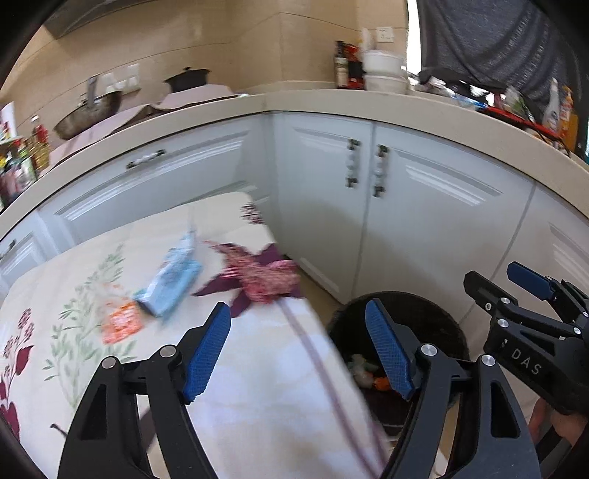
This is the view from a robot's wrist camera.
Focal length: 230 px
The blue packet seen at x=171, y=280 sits 21.2 cm from the camera.
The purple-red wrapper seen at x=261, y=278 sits 19.5 cm from the camera.
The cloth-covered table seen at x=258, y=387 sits 14.3 cm from the camera.
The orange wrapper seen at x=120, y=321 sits 17.1 cm from the camera.
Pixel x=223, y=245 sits 28.0 cm from the camera.
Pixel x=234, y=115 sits 57.7 cm from the camera.
